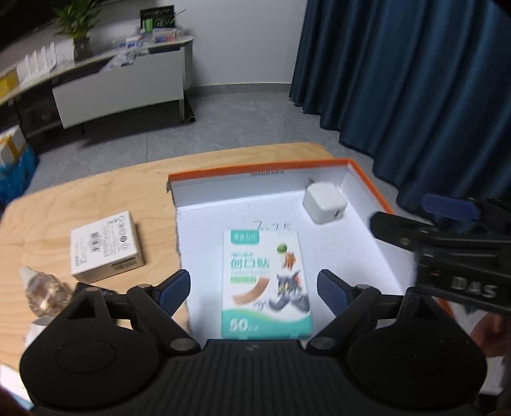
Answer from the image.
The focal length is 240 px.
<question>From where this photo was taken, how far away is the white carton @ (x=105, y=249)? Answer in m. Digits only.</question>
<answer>0.196</answer>
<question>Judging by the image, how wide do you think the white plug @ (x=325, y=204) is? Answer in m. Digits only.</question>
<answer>0.045</answer>
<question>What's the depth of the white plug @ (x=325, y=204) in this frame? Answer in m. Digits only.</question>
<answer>0.253</answer>
